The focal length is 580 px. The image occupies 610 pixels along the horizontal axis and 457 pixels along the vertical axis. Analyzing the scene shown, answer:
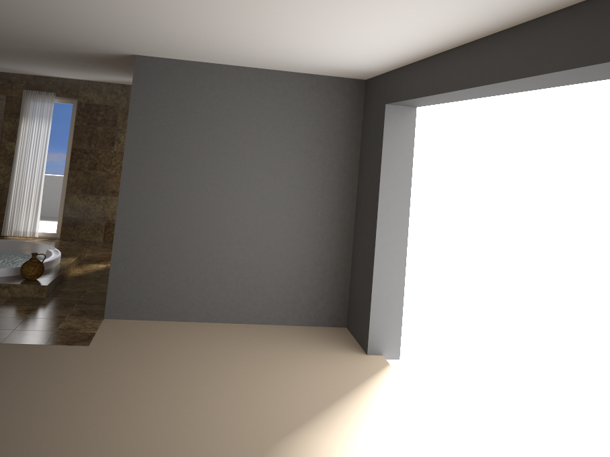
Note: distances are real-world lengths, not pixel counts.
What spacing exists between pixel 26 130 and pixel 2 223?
4.74ft

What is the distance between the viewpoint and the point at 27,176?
29.6 feet

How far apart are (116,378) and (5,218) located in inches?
222

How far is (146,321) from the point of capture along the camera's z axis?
5822 millimetres

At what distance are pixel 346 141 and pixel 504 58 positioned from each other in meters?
2.91

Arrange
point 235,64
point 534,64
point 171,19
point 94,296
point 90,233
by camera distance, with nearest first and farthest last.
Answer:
1. point 534,64
2. point 171,19
3. point 235,64
4. point 94,296
5. point 90,233

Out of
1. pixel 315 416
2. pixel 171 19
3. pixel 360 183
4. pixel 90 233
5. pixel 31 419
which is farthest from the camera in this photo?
pixel 90 233

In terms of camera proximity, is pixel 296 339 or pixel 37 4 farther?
pixel 296 339

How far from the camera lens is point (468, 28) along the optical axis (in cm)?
314

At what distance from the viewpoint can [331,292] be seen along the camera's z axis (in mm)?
6124

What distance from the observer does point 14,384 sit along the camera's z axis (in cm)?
427

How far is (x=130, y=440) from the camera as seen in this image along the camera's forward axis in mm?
3713

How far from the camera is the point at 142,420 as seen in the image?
3954 mm

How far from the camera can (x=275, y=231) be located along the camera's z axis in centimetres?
594

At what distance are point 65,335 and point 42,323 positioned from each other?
0.40m

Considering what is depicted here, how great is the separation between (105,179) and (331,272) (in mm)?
4784

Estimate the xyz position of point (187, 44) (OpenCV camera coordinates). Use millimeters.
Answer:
(-962, -1475, 4563)

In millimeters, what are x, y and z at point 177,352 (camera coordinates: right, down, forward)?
(-1035, 976, 5122)

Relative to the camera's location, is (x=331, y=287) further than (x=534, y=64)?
Yes

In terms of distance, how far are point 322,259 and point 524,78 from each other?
11.3 ft

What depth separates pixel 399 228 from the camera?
536cm

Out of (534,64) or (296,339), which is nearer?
(534,64)

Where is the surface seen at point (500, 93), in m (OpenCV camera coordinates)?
(1.26, -0.85, 3.66)
